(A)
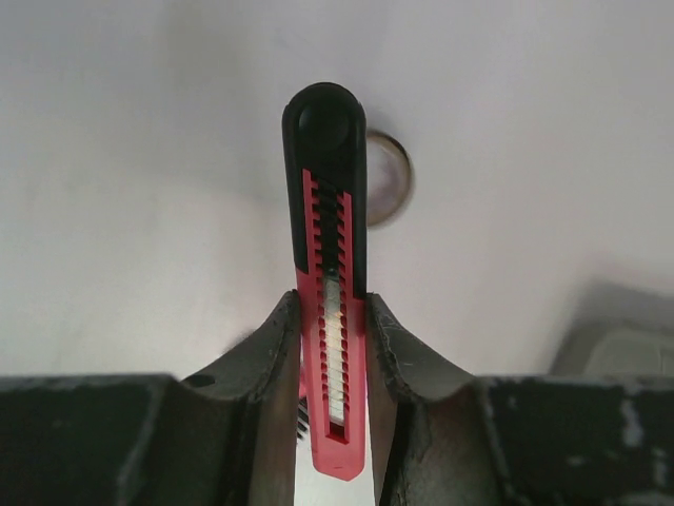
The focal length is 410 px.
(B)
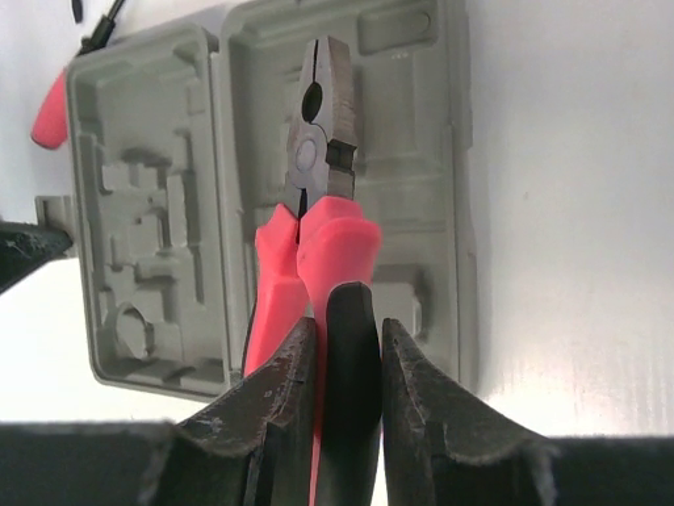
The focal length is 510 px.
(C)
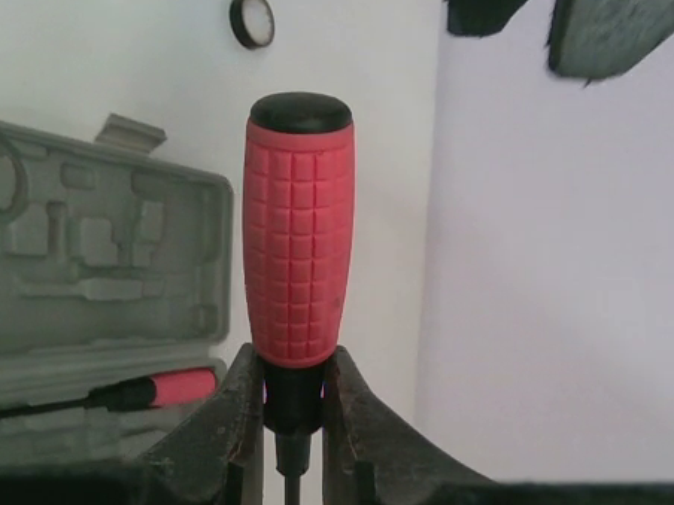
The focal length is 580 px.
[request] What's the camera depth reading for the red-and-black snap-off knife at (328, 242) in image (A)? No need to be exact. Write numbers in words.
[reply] Thirteen centimetres.
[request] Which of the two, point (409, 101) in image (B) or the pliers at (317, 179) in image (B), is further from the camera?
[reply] Point (409, 101) in image (B).
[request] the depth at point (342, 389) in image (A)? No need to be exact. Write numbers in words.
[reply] Sixteen centimetres.
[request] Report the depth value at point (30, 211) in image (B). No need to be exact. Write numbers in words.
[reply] Forty centimetres.
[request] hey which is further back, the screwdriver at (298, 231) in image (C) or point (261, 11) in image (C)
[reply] Point (261, 11) in image (C).
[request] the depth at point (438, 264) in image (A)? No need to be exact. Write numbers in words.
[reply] Twenty centimetres.
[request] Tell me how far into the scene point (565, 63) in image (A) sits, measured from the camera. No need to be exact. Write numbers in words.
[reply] Eighteen centimetres.
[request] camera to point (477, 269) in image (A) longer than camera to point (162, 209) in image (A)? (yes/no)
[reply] Yes.
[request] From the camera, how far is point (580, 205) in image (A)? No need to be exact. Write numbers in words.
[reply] Twenty centimetres.
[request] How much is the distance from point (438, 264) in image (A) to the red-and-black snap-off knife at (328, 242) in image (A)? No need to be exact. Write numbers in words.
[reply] Nine centimetres.
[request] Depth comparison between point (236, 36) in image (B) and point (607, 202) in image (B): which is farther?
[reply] Point (236, 36) in image (B).
